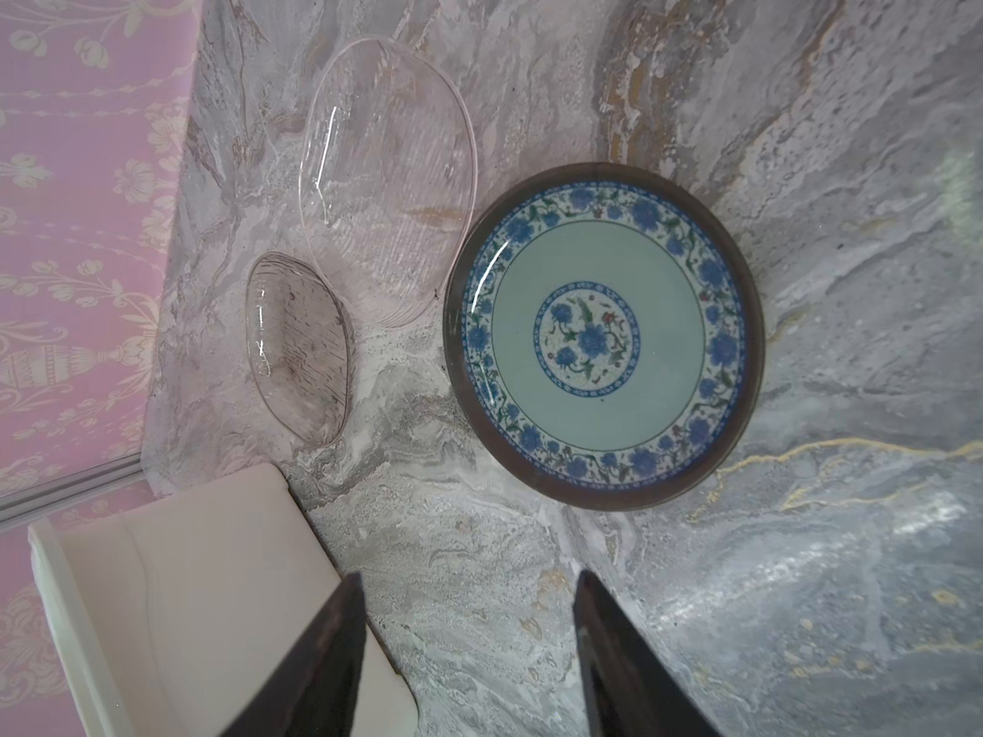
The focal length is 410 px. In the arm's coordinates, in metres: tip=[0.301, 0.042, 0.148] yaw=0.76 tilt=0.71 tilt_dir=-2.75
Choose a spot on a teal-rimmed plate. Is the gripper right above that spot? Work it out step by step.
Teal-rimmed plate: at (604, 328)
Going straight down, the gripper lands at: (637, 418)
Gap right in the picture ≈ -0.019 m
Gap up in the picture ≈ 0.038 m
Picture right, in the arm's axes = (cos(yaw), sin(yaw)) = (cos(0.76), sin(0.76)) = (0.725, 0.689)
Picture up, in the arm's axes = (-sin(yaw), cos(yaw)) = (-0.689, 0.725)
Move = gap right × picture right + gap up × picture up = -0.019 × (0.725, 0.689) + 0.038 × (-0.689, 0.725) = (-0.040, 0.014) m
New position = tip + move = (0.301, 0.042) + (-0.040, 0.014) = (0.261, 0.056) m
Distance to move = √((-0.040)² + 0.014²) = 0.042 m
Lined up (within 0.02 m)? 0.042 ≥ 0.02, so no
